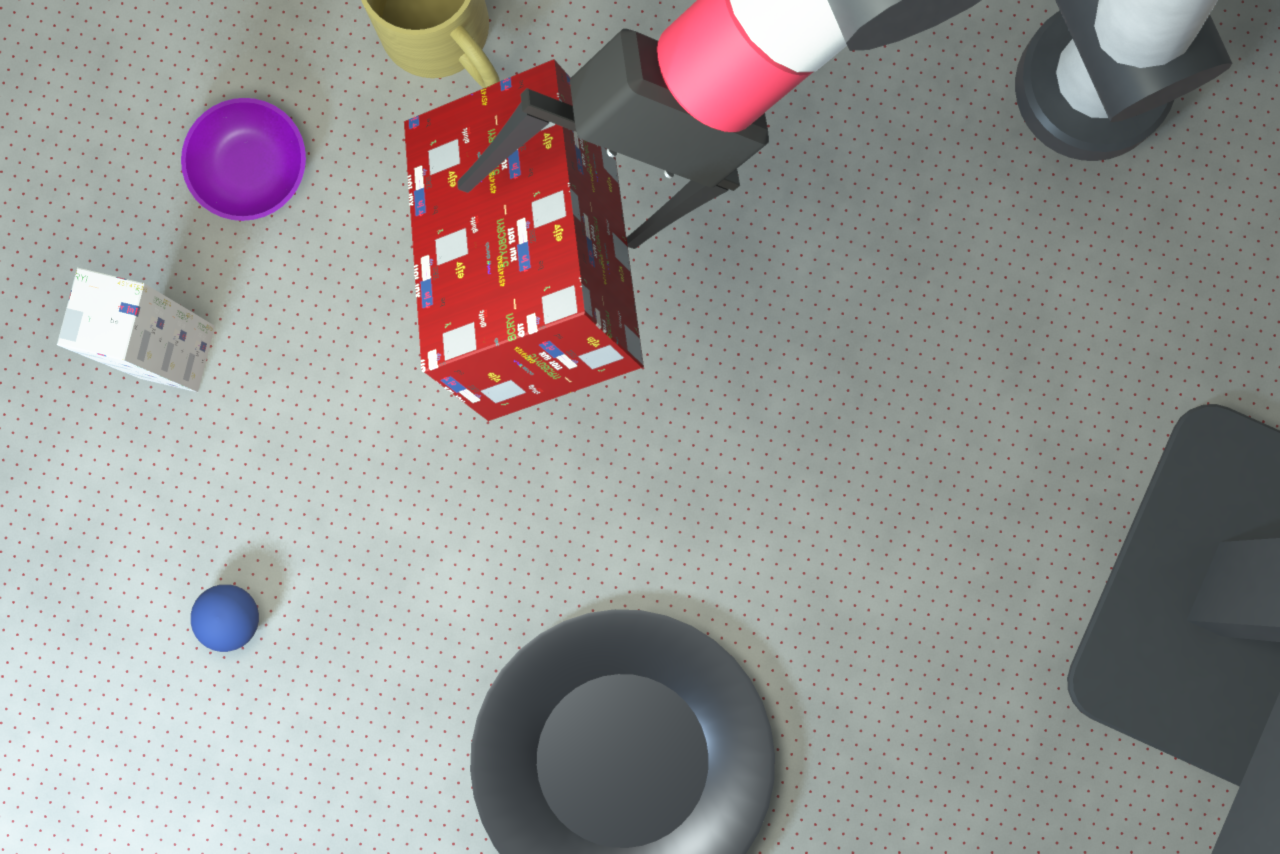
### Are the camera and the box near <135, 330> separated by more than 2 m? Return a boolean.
False

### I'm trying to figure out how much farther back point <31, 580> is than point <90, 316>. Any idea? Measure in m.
The depth of point <31, 580> exceeds that of point <90, 316> by 0.17 m.

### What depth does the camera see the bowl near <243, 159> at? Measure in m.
The camera sees the bowl near <243, 159> at a depth of 1.26 m.

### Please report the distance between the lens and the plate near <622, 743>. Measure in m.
The plate near <622, 743> sits 1.23 m from the camera.

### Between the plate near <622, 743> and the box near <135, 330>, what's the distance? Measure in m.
Taking depth into account, the plate near <622, 743> and the box near <135, 330> are 0.40 m apart.

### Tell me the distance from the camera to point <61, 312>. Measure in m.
The camera is separated from point <61, 312> by 1.25 m.

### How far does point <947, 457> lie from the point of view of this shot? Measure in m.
Looking through the camera, point <947, 457> is about 1.25 m away.

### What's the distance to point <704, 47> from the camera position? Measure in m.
Along the camera's viewing axis, point <704, 47> is 0.83 m out.

